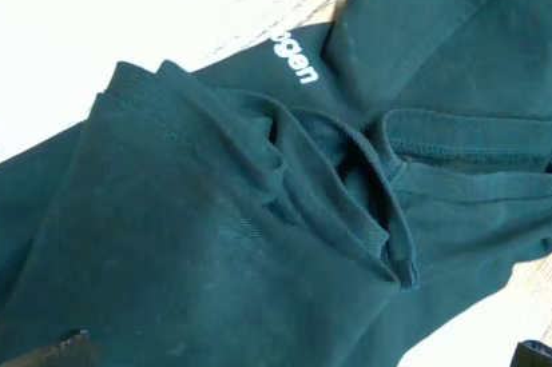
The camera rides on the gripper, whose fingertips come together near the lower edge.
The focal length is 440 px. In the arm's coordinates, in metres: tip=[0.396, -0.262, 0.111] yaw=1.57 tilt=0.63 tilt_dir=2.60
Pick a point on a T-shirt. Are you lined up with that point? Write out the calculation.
T-shirt: at (292, 199)
Where the gripper would land, going straight down: (228, 300)
Error right in the picture ≈ 0.024 m
Error up in the picture ≈ 0.041 m
Picture right, in the arm's axes = (cos(yaw), sin(yaw)) = (cos(1.57), sin(1.57)) = (0.001, 1.000)
Picture up, in the arm's axes = (-sin(yaw), cos(yaw)) = (-1.000, 0.001)
Move = error right · picture right + error up · picture up = 0.024 · (0.001, 1.000) + 0.041 · (-1.000, 0.001) = (-0.041, 0.024) m
New position = tip + move = (0.396, -0.262) + (-0.041, 0.024) = (0.355, -0.238) m
Length of the move = √((-0.041)² + 0.024²) = 0.048 m
Lined up (within 0.02 m)? 0.048 ≥ 0.02, so no
